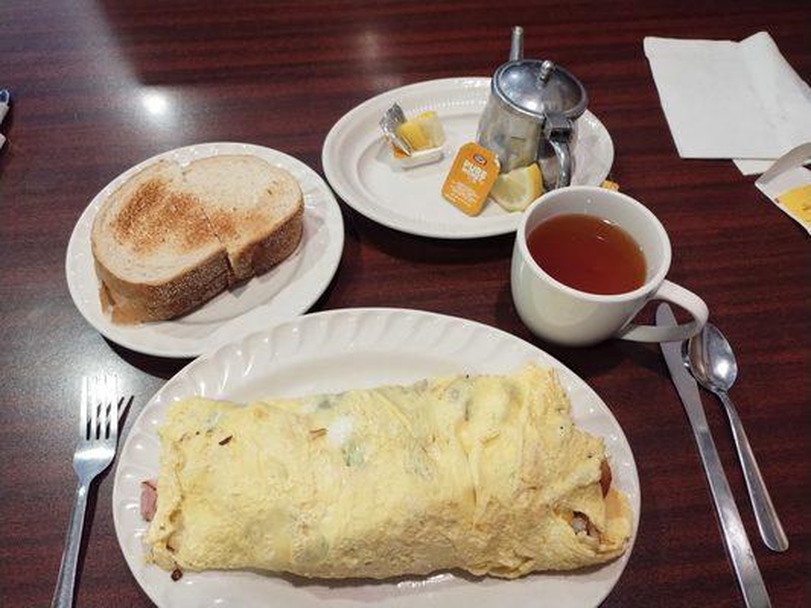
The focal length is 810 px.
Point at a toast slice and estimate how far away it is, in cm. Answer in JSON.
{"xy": [157, 248], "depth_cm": 50.3}
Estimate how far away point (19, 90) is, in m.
0.645
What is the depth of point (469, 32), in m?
0.713
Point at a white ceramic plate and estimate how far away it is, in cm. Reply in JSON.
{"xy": [425, 181], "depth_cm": 58.3}
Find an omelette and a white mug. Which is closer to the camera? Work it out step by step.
Omelette: at (387, 482), depth: about 37.6 cm
White mug: at (595, 309), depth: about 44.1 cm
Comparison: 37.6 < 44.1
Answer: omelette
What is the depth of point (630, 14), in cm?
74.1
